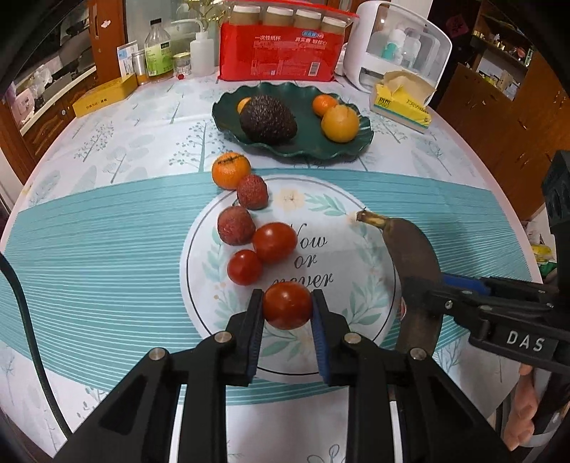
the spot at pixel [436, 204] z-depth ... 256 mm
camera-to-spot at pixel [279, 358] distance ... 146 mm
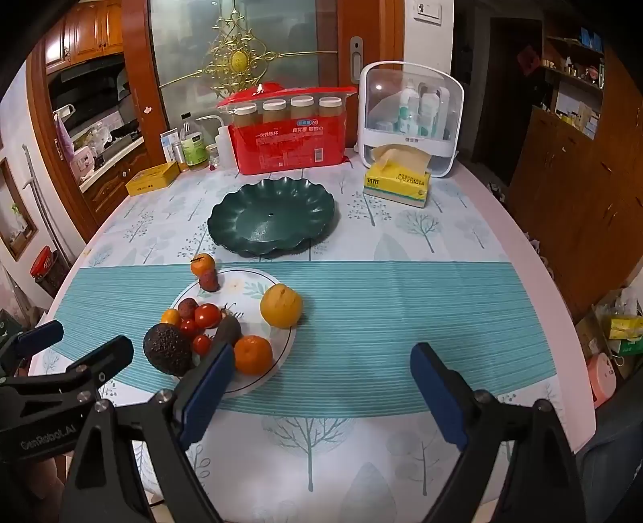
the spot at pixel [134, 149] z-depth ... 1232 mm
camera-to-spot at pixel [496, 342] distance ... 272 mm
